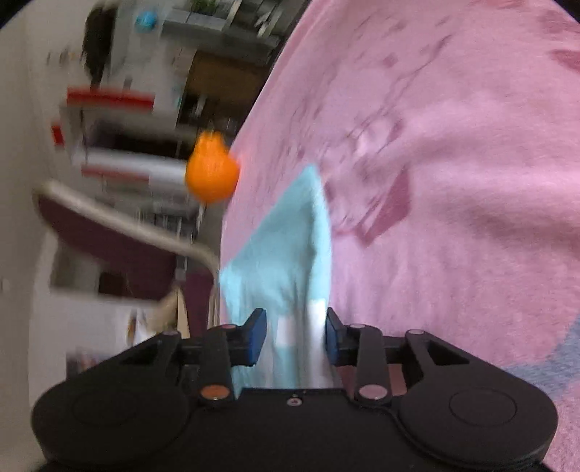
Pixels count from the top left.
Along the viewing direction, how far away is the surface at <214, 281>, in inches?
20.0in
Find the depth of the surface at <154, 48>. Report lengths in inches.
60.3in
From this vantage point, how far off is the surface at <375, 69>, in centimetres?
14.6cm
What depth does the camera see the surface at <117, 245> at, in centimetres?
53.1cm
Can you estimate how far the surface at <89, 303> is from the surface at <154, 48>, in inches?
100.4in
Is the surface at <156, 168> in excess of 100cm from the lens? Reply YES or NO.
YES
